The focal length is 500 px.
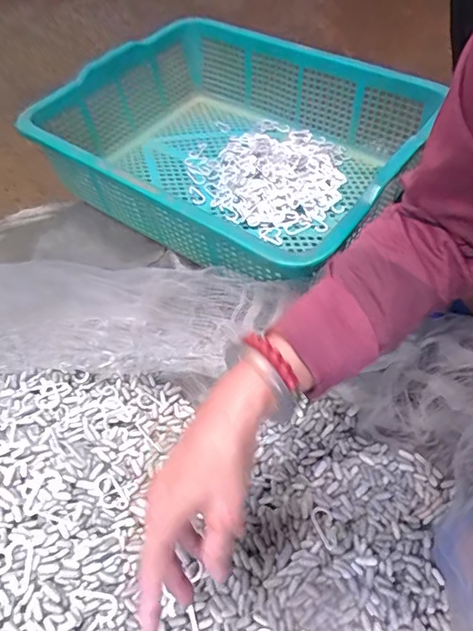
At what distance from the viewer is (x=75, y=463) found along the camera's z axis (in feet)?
1.418

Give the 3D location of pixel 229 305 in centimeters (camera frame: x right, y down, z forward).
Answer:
(-0.7, -1.1, 54.2)

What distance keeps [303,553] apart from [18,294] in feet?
1.421

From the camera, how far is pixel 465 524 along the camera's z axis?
1.388 ft

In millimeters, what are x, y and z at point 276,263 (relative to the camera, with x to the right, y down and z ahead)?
(39, -51, 485)

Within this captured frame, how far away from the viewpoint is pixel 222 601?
38.3 cm

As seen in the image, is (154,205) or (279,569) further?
(154,205)

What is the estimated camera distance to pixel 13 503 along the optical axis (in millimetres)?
393

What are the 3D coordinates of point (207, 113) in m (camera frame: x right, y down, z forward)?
(-0.051, -0.346, 0.852)

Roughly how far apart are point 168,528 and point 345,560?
0.579ft

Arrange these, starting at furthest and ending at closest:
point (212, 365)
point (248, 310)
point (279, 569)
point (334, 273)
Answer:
point (248, 310)
point (212, 365)
point (279, 569)
point (334, 273)

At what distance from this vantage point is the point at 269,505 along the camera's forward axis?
0.434 m

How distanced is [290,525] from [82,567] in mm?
169

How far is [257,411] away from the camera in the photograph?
30.3 cm

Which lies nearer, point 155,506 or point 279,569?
point 155,506

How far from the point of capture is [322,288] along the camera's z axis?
34.3 centimetres

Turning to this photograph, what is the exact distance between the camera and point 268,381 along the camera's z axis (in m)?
0.308

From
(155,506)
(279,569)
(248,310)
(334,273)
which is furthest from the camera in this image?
(248,310)

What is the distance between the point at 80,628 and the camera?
36.7cm

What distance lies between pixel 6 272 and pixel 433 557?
545mm

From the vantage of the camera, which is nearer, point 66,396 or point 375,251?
point 375,251

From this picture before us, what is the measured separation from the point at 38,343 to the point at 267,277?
0.891 ft

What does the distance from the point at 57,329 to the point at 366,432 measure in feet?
1.184
